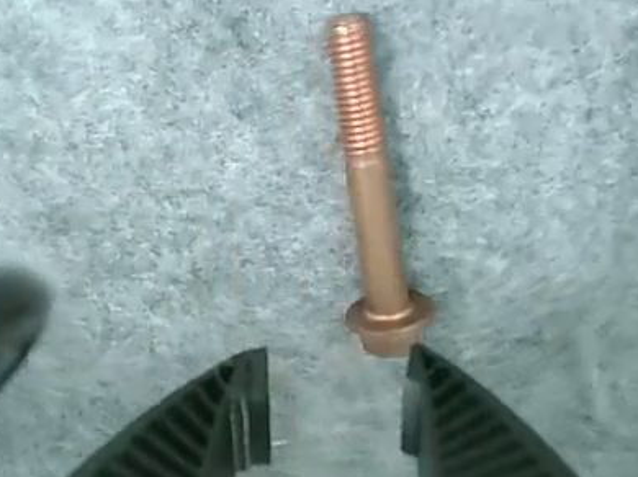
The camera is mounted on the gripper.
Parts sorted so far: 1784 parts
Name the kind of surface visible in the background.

A mottled grey surface

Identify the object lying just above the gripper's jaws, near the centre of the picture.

It is a copper-coloured flanged bolt with a partly threaded shank.

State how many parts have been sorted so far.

So far, 1784 parts have been sorted.

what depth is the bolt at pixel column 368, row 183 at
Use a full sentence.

The camera is separated from the bolt at pixel column 368, row 183 by 160 millimetres.

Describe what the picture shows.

A copper-coloured bolt lies on a mottled grey surface, with dark ridged gripper fingers reaching in from the bottom edge.

